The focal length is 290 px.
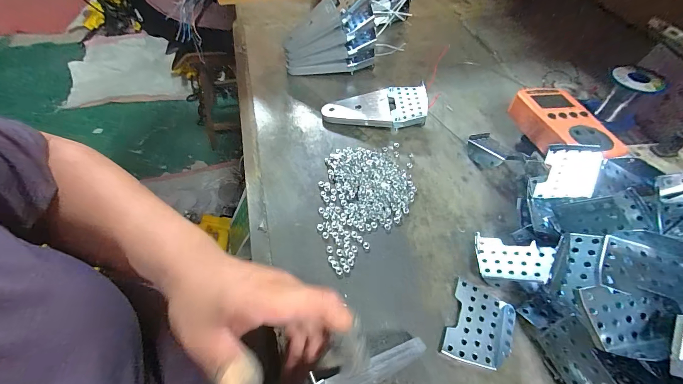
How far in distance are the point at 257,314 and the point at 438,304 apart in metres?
0.172

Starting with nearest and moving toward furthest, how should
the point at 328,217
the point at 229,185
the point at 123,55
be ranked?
the point at 328,217
the point at 229,185
the point at 123,55

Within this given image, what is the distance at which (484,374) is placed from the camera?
24.1 cm

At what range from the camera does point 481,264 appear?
291mm

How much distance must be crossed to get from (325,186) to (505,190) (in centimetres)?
21.5

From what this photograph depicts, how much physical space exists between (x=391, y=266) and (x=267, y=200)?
0.154 m

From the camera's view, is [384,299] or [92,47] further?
[92,47]

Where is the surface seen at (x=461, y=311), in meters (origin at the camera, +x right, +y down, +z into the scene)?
(0.109, 0.108, 0.265)

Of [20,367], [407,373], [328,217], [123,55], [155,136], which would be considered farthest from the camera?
[123,55]

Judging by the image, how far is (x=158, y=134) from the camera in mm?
1526

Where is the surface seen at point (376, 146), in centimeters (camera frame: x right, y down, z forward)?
(4.5, -6.0, 38.2)

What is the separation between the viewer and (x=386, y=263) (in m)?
0.292

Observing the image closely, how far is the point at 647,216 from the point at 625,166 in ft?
0.219

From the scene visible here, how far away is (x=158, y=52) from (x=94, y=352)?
88.91 inches

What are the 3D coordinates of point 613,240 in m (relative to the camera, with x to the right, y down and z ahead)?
(0.212, 0.038, 0.228)

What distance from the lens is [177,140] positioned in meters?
1.500

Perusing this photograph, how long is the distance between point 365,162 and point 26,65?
2.567 metres

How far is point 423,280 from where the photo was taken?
0.285 meters

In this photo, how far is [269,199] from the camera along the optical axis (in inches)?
13.02

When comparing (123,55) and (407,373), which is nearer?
(407,373)

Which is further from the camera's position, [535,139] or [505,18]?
[505,18]

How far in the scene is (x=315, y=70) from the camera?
45.5 cm

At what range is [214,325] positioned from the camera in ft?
0.581
